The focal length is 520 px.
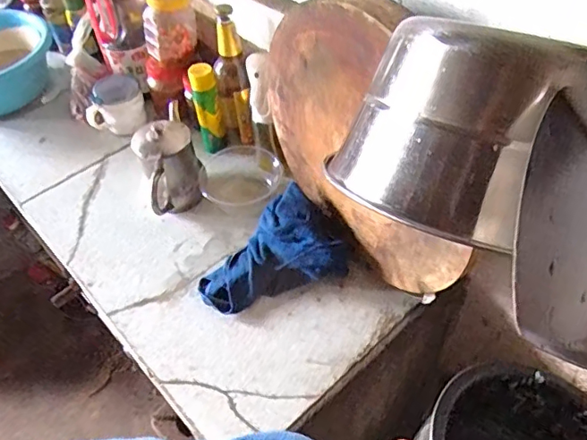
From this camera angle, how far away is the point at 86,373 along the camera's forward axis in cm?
158.1

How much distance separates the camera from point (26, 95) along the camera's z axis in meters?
1.085

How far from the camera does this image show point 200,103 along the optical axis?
2.970 ft

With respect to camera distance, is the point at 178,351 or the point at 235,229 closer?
the point at 178,351

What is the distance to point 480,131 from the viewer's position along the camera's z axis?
0.240 meters

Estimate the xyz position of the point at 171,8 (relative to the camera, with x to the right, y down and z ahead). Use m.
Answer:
(-0.215, -0.373, 0.924)

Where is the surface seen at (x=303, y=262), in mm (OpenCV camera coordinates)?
(15, 60, 744)

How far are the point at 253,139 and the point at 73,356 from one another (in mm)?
1058

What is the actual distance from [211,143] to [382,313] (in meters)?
0.456

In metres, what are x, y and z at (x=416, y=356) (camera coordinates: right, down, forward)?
(0.202, 0.224, 0.862)

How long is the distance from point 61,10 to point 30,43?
0.100 metres

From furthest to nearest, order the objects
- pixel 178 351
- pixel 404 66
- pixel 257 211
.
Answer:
pixel 257 211 > pixel 178 351 > pixel 404 66

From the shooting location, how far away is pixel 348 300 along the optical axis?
75.3cm

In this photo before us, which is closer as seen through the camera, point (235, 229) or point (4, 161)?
point (235, 229)

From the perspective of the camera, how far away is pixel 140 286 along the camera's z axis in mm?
794

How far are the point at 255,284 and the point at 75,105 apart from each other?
0.575 metres

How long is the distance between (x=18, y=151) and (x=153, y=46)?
354mm

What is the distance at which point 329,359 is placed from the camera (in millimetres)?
699

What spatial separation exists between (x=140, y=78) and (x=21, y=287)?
38.70 inches

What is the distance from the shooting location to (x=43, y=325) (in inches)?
64.56

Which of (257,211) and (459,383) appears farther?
(257,211)

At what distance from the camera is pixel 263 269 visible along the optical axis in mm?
759

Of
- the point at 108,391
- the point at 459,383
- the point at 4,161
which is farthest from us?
the point at 108,391
